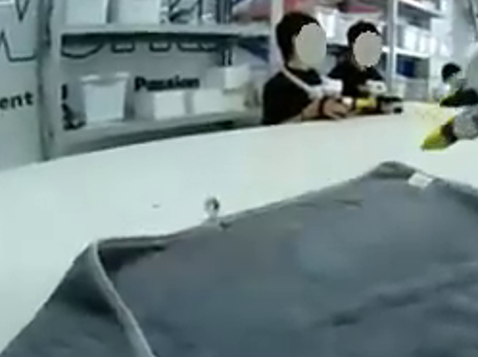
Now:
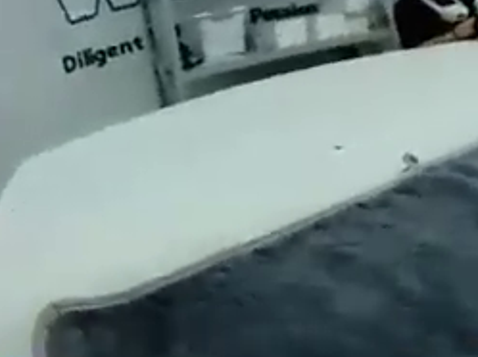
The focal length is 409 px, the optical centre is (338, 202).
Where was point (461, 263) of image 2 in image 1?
[215, 294]
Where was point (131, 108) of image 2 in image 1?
[11, 162]
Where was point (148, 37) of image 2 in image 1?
[38, 93]
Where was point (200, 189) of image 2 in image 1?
[39, 232]
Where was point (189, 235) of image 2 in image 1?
[19, 266]
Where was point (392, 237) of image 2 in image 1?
[168, 273]
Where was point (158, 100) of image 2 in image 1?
[38, 158]
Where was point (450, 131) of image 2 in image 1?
[263, 195]
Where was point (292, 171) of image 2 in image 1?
[114, 223]
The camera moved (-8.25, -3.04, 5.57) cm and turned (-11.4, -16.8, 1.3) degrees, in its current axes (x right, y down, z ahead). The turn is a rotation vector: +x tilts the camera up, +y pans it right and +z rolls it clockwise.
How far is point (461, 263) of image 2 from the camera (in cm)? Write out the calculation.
In image 1: (215, 294)
Lens distortion: too large to triangulate
Depth: about 25.7 cm
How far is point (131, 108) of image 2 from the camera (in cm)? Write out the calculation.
In image 1: (11, 162)
Lens distortion: too large to triangulate
Depth: about 227.4 cm
